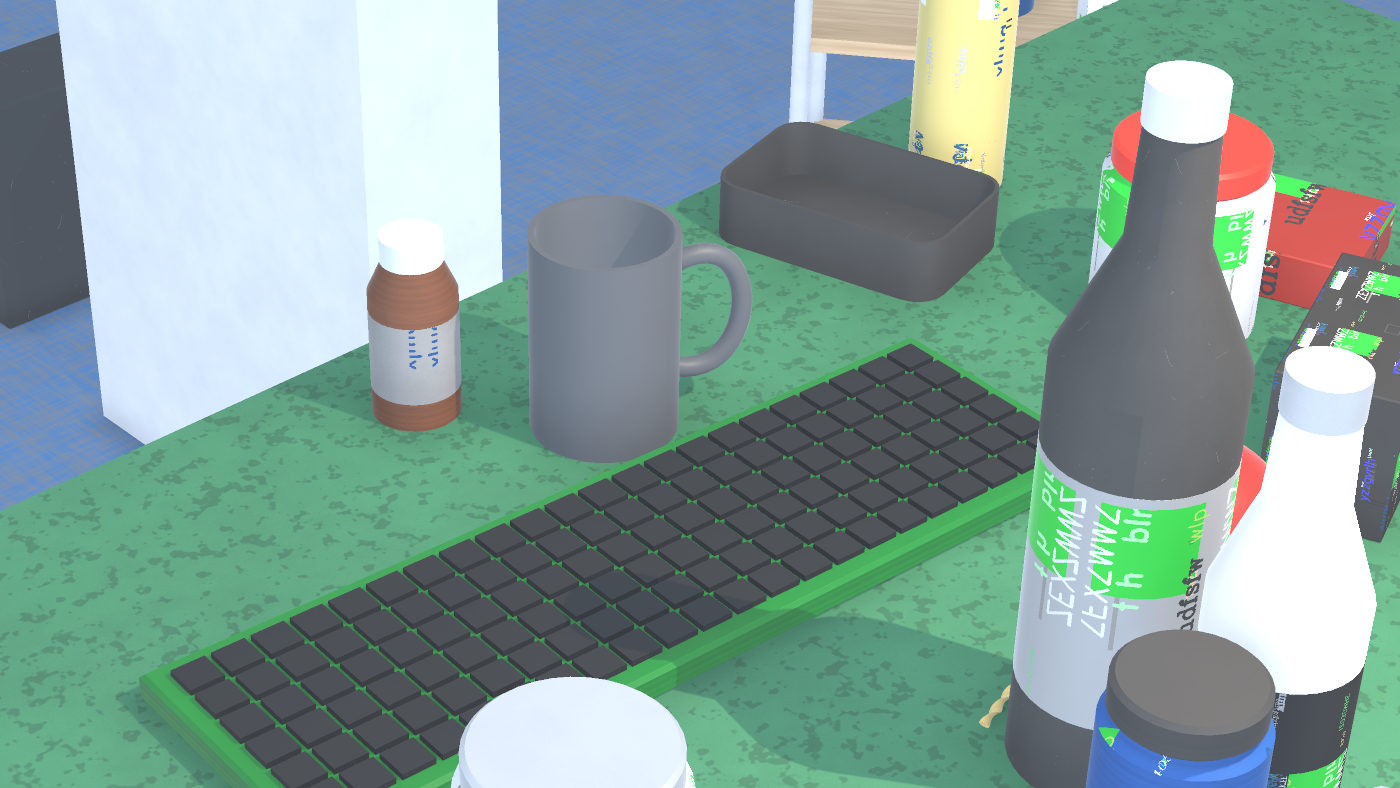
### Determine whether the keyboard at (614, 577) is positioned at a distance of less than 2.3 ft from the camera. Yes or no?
no

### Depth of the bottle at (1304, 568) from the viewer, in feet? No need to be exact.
3 ft

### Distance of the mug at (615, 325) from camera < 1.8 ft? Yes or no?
no

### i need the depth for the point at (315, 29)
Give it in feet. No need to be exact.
7 ft

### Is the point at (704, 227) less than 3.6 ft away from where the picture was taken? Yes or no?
no

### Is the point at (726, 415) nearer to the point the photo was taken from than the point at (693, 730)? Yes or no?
no

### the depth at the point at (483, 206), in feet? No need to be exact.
8 ft

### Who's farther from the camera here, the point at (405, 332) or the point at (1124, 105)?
the point at (1124, 105)

